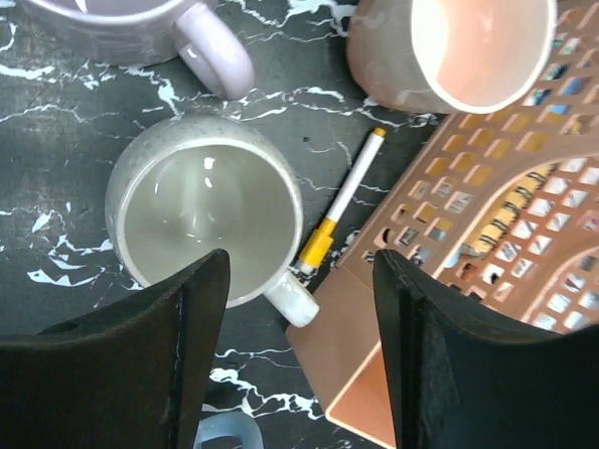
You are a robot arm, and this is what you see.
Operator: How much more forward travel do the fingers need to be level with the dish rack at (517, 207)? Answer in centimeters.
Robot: It's 7.1 cm.
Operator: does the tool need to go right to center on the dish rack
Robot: yes
